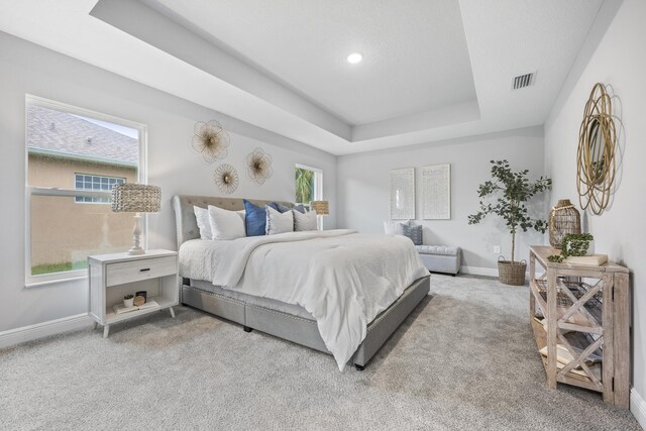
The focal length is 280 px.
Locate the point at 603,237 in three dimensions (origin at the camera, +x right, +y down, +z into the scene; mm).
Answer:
(1896, 150, 1889)

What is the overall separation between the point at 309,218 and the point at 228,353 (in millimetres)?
2215

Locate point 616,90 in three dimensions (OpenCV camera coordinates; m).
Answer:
(1.78, -0.76, 1.70)

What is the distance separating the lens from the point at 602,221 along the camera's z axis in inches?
75.2

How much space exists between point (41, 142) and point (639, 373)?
14.3 ft

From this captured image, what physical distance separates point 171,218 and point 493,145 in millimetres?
5037

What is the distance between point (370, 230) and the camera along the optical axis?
6.04m

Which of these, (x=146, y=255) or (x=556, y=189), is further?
(x=556, y=189)

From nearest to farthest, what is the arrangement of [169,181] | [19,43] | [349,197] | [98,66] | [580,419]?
1. [580,419]
2. [19,43]
3. [98,66]
4. [169,181]
5. [349,197]

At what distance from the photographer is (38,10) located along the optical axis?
1932 millimetres

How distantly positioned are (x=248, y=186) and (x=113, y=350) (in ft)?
8.73

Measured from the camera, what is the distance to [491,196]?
187 inches

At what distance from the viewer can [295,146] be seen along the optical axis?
520cm

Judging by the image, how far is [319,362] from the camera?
193 cm

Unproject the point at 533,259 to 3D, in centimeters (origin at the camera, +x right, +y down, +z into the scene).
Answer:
(192, 40, 254)

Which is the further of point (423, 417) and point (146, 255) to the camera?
point (146, 255)

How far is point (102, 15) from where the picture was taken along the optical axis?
2.01m

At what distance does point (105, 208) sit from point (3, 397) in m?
1.69

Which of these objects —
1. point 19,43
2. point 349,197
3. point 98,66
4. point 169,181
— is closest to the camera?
point 19,43

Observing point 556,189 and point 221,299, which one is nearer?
point 221,299

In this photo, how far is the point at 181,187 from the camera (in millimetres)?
3393

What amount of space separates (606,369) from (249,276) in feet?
7.63

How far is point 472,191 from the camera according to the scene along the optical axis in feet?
16.1
